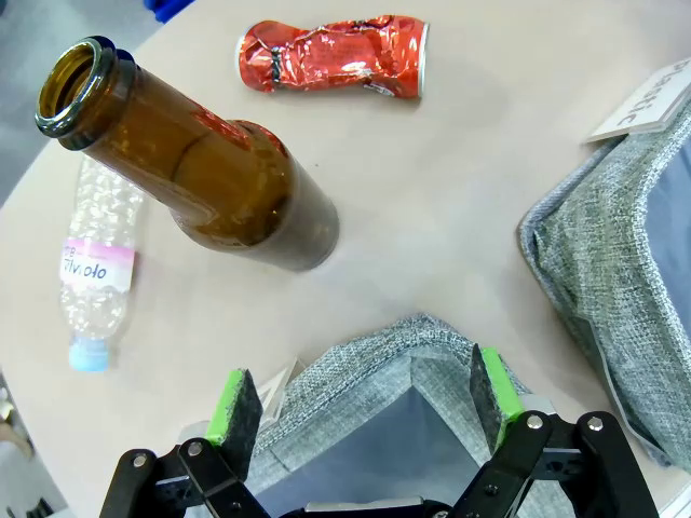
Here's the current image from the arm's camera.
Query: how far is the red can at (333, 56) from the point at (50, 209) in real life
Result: The vector from the point at (50, 209) to the red can at (333, 56) has a length of 28.7 cm.
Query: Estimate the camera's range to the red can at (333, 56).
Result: Looking through the camera, the red can at (333, 56) is about 22.0 cm away.
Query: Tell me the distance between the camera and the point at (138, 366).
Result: In this image, the depth of the point at (138, 366) is roughly 26.0 cm.
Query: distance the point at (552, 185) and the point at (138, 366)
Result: The straight-line distance between the point at (552, 185) and the point at (138, 366) is 31.9 cm.
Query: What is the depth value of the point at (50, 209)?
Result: Looking through the camera, the point at (50, 209) is about 29.0 cm away.
